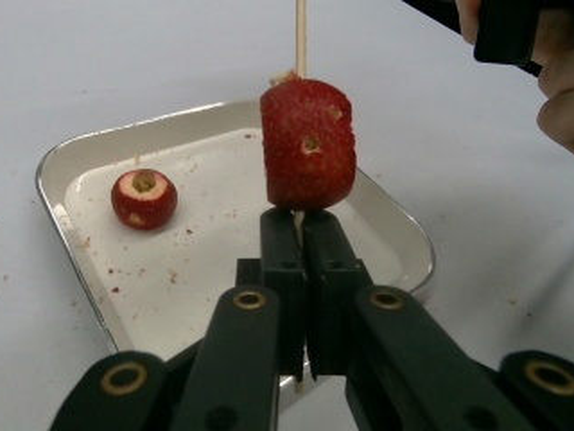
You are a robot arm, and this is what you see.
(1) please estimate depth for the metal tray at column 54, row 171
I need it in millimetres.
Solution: approx. 175 mm
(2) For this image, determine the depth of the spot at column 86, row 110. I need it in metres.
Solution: approx. 0.229 m
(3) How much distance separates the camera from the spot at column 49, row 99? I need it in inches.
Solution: approx. 8.9 in
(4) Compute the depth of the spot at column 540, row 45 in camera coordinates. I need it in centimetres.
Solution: approx. 14.6 cm
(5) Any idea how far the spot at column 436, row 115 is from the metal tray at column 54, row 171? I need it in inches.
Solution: approx. 11.0 in
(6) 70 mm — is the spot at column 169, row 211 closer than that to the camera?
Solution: no
